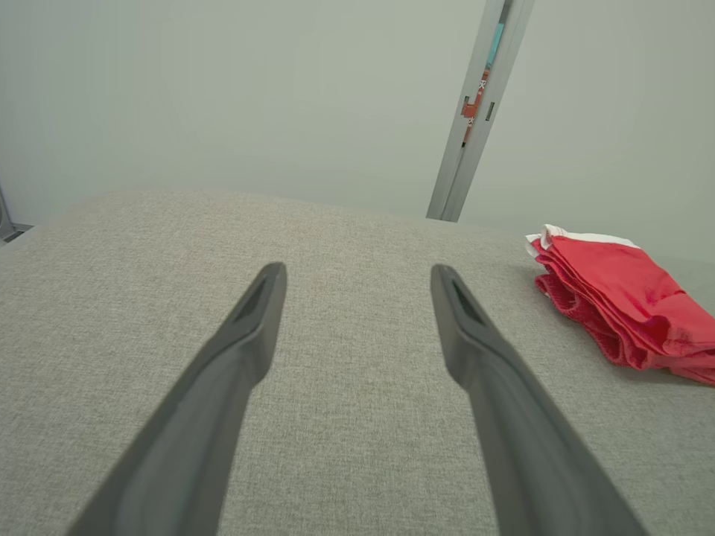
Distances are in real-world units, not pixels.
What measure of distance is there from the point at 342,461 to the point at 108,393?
13.9 cm

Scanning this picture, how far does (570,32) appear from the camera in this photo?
2.064ft

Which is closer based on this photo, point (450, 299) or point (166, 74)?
point (450, 299)

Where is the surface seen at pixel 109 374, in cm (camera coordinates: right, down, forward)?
(-15.0, 6.5, 21.3)

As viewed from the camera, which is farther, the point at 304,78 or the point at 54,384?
the point at 304,78

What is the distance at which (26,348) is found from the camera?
219 millimetres

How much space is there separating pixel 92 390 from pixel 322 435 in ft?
0.44

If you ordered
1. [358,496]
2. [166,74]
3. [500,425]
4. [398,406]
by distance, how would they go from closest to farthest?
[500,425]
[358,496]
[398,406]
[166,74]

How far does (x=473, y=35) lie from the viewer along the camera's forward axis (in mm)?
631

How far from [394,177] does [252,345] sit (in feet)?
2.39

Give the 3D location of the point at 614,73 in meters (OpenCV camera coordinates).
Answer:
(0.480, -0.365, 0.665)

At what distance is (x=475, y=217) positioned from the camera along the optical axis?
82.1 centimetres

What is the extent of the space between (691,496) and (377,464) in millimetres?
191

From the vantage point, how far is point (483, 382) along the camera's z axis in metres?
0.07

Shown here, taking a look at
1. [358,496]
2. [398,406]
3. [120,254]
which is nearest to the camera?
[358,496]

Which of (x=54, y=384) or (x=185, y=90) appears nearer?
(x=54, y=384)

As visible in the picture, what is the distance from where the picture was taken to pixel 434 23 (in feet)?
2.04

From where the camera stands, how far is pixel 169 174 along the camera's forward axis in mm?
757

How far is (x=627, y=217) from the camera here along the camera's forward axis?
82.5 cm

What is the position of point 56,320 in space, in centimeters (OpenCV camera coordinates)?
(-20.9, 3.7, 24.1)

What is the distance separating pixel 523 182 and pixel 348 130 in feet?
1.27

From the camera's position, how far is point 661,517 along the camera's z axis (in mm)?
202

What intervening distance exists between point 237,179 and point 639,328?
28.34 inches
